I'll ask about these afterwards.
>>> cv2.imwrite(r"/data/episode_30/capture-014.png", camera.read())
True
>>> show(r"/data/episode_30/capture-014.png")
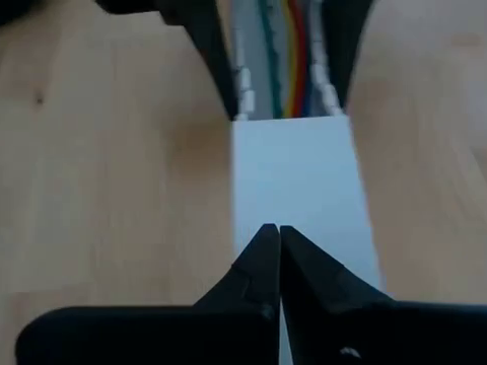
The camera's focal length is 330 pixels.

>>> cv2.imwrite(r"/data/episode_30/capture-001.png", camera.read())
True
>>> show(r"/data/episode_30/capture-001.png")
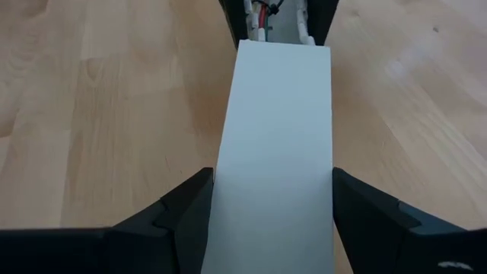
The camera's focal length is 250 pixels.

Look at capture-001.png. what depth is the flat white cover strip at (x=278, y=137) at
I'd estimate 4.4 inches.
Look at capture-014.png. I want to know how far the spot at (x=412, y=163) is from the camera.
7.4 inches, roughly.
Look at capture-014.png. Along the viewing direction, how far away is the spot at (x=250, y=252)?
The spot at (x=250, y=252) sits about 3.3 inches away.
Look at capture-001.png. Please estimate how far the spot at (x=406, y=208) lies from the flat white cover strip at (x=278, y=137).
Approximately 2.2 inches.
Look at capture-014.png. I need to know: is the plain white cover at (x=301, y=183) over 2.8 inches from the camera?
yes
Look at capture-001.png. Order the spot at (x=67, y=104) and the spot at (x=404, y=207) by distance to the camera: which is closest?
the spot at (x=404, y=207)
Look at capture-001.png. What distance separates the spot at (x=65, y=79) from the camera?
Roughly 8.1 inches from the viewpoint.
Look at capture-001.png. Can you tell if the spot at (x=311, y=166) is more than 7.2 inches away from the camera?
no
